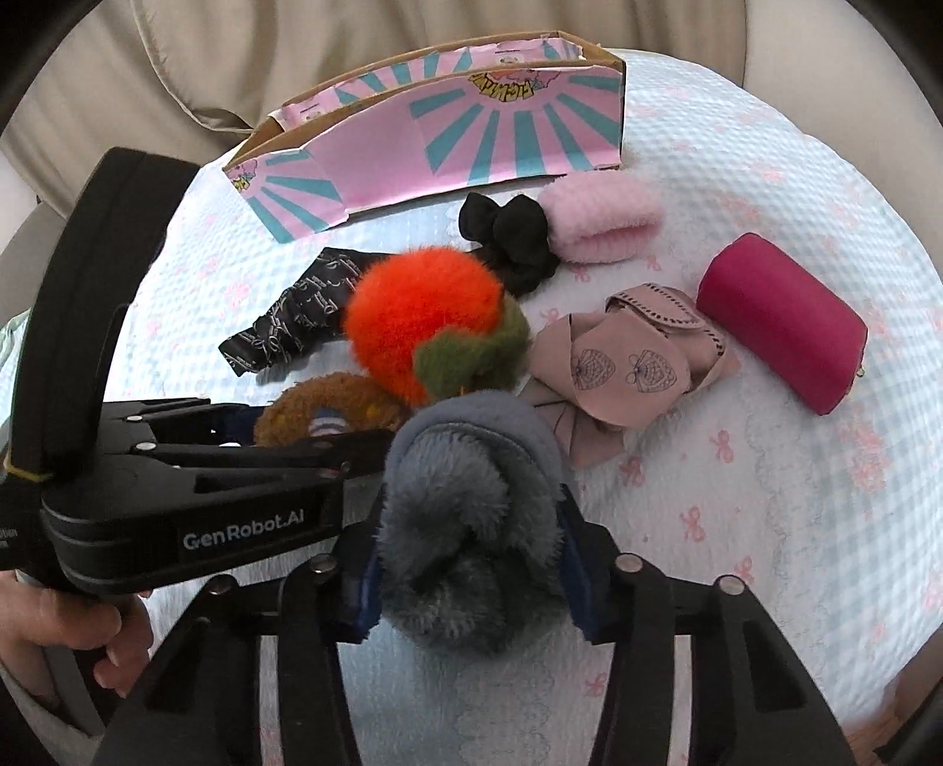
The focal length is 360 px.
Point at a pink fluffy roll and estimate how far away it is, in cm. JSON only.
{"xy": [604, 216], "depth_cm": 15.2}
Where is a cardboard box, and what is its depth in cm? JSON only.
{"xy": [486, 110], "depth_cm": 16.7}
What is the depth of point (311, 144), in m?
0.170
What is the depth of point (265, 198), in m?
0.206
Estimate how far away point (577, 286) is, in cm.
17.4
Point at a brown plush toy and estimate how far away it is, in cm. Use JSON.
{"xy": [339, 402], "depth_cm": 14.1}
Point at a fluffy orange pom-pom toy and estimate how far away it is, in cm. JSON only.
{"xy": [417, 293], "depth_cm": 12.5}
